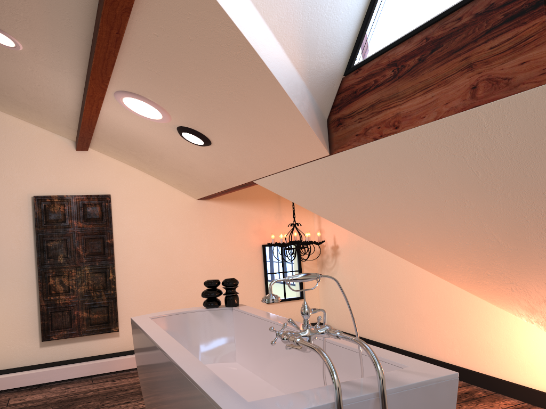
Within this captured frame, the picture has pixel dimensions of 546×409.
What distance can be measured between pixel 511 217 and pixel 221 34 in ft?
4.36

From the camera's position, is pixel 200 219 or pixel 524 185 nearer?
pixel 524 185

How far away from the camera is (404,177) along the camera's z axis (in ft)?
7.02

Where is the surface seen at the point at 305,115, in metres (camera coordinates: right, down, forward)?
(0.15, -0.50, 2.22)

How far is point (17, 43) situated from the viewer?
2546mm

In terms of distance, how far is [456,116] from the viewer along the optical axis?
169 centimetres

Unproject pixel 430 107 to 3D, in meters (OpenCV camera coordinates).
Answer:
(0.60, -0.44, 1.80)

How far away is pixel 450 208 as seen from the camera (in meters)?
2.06

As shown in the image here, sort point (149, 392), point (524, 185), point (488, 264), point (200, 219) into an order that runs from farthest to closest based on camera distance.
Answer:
1. point (200, 219)
2. point (149, 392)
3. point (488, 264)
4. point (524, 185)

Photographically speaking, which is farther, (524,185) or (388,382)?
(524,185)

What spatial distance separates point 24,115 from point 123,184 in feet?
3.31

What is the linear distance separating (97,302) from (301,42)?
3217 millimetres

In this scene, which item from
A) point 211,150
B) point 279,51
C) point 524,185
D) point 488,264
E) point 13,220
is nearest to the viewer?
point 524,185

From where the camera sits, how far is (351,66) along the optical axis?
7.46 ft

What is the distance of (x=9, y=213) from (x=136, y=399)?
199 cm

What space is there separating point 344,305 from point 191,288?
5.20ft

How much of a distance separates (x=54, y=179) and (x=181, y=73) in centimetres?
257

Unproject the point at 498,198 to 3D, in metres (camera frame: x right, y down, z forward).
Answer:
(0.87, -0.10, 1.82)

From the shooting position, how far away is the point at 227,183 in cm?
378

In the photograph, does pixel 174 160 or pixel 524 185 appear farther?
pixel 174 160

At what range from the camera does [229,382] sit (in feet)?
9.35

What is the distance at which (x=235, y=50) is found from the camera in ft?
6.19

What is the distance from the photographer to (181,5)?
5.66ft
